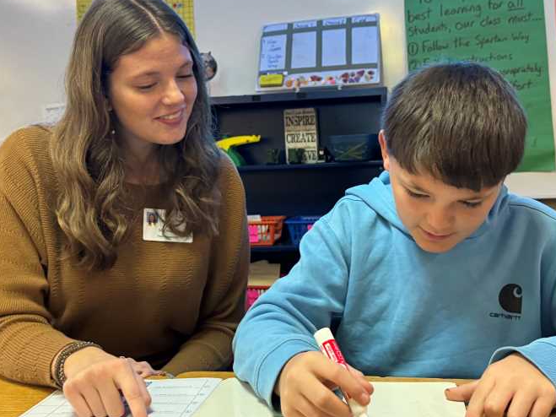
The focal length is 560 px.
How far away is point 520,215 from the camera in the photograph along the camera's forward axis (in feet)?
2.77

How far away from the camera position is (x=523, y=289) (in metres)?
0.82

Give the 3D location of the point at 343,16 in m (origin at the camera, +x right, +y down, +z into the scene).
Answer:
(0.30, -0.86, 2.51)

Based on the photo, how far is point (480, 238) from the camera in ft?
2.78

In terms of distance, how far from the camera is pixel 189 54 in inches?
43.5

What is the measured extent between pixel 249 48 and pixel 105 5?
1581mm

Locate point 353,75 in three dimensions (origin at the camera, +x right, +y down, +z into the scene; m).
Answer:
(0.33, -0.58, 2.42)

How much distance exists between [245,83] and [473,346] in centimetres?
200

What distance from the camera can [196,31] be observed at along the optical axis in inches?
104

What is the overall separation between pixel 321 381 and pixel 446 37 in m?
2.17

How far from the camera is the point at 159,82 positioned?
3.46 feet

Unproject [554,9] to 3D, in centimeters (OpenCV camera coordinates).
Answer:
(114, -82, 230)

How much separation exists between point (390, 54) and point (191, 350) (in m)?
1.83

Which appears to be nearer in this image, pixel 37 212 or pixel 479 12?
pixel 37 212

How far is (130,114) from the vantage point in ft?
3.54

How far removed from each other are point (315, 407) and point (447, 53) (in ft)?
7.08

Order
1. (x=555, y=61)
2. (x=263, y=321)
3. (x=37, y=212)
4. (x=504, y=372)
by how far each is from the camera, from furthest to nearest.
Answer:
(x=555, y=61) → (x=37, y=212) → (x=263, y=321) → (x=504, y=372)

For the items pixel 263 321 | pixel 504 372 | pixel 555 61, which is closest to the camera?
pixel 504 372

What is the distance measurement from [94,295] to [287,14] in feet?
6.17

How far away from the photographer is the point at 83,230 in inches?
39.1

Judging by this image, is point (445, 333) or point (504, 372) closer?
point (504, 372)

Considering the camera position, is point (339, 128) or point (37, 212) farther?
point (339, 128)

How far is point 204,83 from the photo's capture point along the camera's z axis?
123 centimetres
